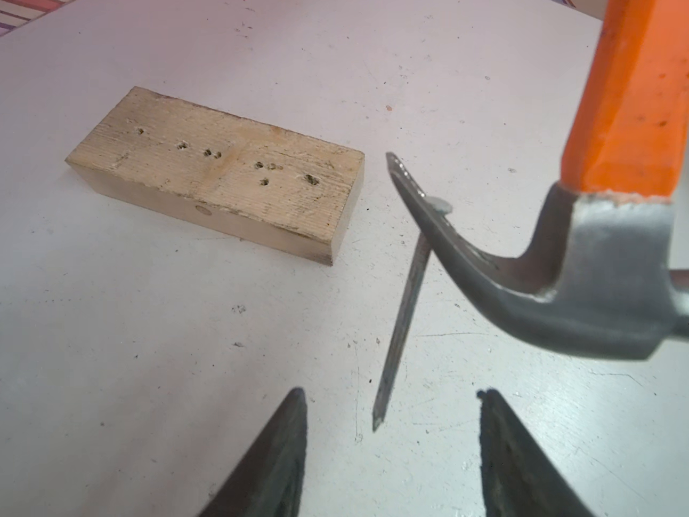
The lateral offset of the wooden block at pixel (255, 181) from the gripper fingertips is 0.098 m to the left.
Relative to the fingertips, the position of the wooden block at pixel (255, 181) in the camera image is higher.
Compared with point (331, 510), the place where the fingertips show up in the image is higher.
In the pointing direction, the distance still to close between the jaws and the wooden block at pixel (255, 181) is 0.179 m.
